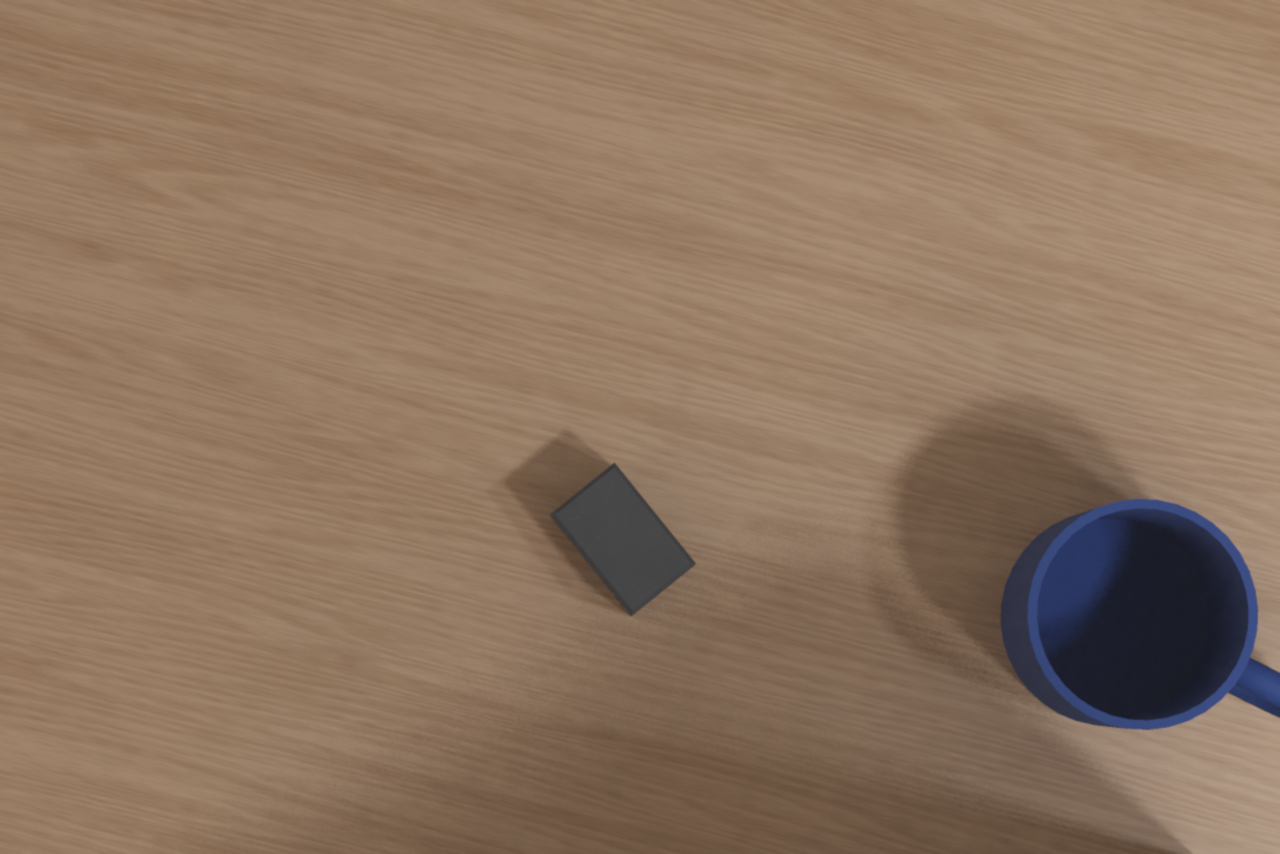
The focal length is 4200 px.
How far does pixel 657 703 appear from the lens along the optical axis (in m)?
1.403

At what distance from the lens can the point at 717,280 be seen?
4.630 feet

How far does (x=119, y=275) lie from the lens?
1.409m

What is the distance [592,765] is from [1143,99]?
291mm

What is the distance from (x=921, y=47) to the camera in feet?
4.647

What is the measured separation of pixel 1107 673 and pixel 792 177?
197mm

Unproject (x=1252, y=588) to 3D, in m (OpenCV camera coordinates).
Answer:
(0.192, 0.051, 1.317)

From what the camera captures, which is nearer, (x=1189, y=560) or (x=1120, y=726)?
(x=1120, y=726)

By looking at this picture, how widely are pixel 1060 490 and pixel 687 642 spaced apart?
135 millimetres

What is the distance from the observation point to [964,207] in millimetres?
1413

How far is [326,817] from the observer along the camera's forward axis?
1400 mm

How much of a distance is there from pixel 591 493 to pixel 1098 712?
183 millimetres

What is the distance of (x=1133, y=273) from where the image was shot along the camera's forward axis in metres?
1.413

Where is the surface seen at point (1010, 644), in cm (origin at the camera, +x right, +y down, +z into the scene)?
(12.2, 7.2, 138.3)

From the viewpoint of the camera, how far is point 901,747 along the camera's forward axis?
4.602 feet

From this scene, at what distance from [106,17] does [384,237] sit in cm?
12.0

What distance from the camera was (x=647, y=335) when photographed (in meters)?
1.410

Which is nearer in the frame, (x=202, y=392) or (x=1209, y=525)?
(x=1209, y=525)

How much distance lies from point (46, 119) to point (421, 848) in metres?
0.275

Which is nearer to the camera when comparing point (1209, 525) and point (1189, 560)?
point (1209, 525)

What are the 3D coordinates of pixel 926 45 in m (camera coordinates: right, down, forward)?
(0.097, -0.129, 1.416)
